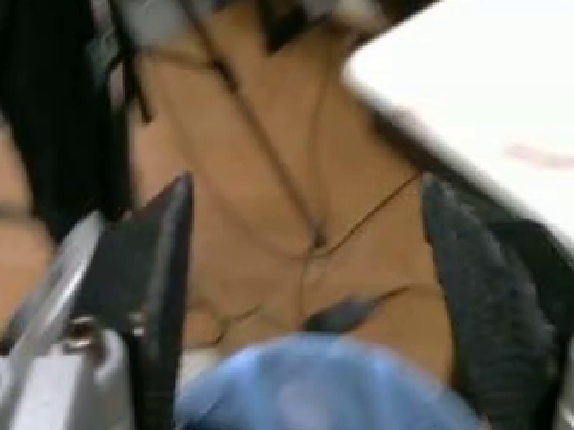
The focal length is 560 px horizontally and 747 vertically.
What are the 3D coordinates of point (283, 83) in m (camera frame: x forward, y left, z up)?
(2.135, 0.017, 0.381)

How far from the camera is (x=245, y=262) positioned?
1.545 m

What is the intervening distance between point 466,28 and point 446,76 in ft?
0.191

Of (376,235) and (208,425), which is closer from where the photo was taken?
(208,425)

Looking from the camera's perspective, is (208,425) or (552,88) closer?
(208,425)

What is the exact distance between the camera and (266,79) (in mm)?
2171

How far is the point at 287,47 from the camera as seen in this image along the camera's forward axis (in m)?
2.325

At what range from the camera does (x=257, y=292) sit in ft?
4.806

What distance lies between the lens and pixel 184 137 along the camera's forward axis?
6.674 feet

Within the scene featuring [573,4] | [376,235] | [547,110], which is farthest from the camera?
[376,235]

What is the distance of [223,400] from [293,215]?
4.370 ft

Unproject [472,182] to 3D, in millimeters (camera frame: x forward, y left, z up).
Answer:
(358, -116, 16)

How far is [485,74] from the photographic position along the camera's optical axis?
414 millimetres

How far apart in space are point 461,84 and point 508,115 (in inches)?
1.81

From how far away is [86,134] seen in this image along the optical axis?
0.940 meters

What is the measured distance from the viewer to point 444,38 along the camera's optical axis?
0.458 m

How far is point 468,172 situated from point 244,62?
79.82 inches

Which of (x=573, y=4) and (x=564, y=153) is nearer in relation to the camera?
(x=564, y=153)

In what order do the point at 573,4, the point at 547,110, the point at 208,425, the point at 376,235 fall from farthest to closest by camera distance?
the point at 376,235 → the point at 573,4 → the point at 547,110 → the point at 208,425

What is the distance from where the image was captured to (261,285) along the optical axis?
148.1 centimetres

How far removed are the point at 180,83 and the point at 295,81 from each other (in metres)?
0.524

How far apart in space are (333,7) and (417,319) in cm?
115.3

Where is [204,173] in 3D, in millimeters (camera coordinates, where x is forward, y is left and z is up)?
(1864, 281, 105)
